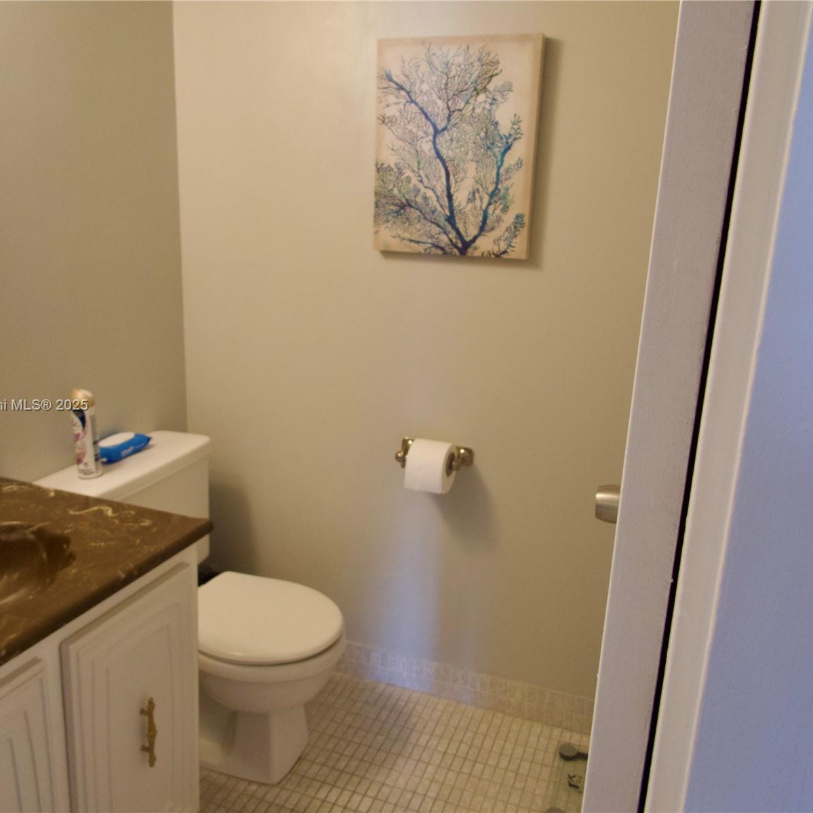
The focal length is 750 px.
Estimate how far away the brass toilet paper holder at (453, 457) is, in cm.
202.7
